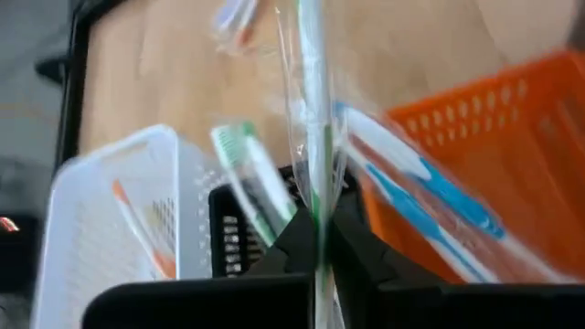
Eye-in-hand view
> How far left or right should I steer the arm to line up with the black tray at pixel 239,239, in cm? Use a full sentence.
The horizontal offset in the image from the tool tip to the black tray at pixel 239,239 is 5.1 cm to the left.
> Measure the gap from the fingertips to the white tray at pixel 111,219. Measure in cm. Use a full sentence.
Distance from the claw tips to the white tray at pixel 111,219 is estimated at 25.4 cm.
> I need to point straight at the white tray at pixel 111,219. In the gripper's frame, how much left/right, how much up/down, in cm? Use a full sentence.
The alignment correction needed for the white tray at pixel 111,219 in the gripper frame is 18.6 cm to the left and 8.7 cm down.
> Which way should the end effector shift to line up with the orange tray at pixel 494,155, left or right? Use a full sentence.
Horizontally, the orange tray at pixel 494,155 is offset from the gripper to the right.
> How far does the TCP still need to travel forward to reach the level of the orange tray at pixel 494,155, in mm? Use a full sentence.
Along the tool axis, the orange tray at pixel 494,155 sits beyond the tool tip by 82 mm.
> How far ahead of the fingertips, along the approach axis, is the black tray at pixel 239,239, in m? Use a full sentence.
For the fingertips to be even with the black tray at pixel 239,239, the arm must advance 0.092 m.
